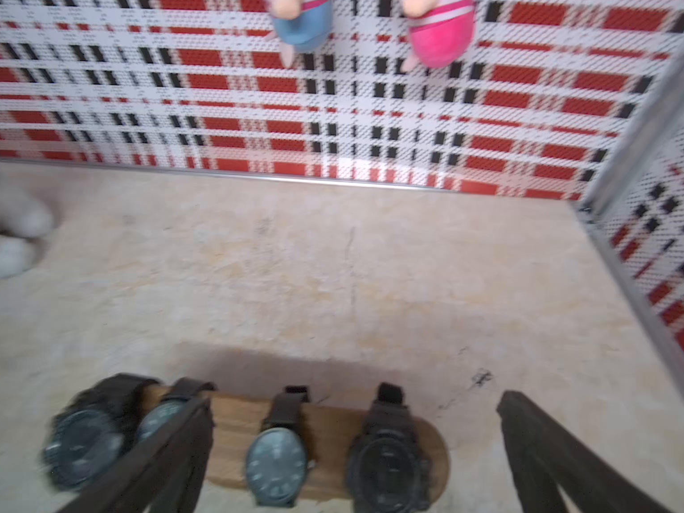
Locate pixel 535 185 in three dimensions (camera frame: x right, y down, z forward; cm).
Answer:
(34.6, -11.8, 51.8)

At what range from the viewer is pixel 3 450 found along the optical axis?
0.290m

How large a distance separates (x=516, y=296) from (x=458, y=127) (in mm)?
271

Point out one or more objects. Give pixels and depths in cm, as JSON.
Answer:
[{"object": "stand", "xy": [329, 432], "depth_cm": 21.2}]

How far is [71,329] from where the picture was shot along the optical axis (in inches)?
14.60

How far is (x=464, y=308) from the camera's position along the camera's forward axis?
376mm

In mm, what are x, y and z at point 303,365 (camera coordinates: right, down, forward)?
(-42, 112, 334)

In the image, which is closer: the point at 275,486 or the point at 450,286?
the point at 275,486

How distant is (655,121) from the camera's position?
40.6 centimetres

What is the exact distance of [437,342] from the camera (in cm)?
34.7

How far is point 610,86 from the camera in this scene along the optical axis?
40.8 cm

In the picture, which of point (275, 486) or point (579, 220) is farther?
point (579, 220)

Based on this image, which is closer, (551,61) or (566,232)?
(551,61)

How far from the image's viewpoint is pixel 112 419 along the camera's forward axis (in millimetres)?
208

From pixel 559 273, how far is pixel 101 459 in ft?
1.679

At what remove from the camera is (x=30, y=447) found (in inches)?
11.45

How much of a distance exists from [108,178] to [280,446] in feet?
2.039

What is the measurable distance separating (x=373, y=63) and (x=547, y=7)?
0.230 meters
